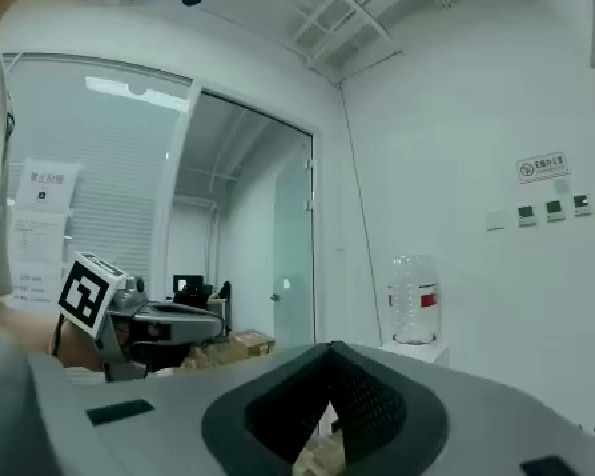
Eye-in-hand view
Between point column 513, row 296 and point column 411, row 150, what's closest to the camera?
Point column 513, row 296

whether point column 498, row 134 is farther from the viewer than point column 426, row 134
Answer yes or no.
No

Tell me whether point column 222, row 215 is closer to the camera than point column 361, row 92. Answer yes or no.
No

What's the depth to point column 330, row 270? Roughly is fine.
Approx. 1.39 m

How far apart are point column 222, row 215 and point column 513, row 296 in real space, point to point? Roughly is fine.
Approx. 4.87 m

what's the real distance point column 330, row 270 to point column 426, row 134
Roughly is fine.
Approx. 1.10 m

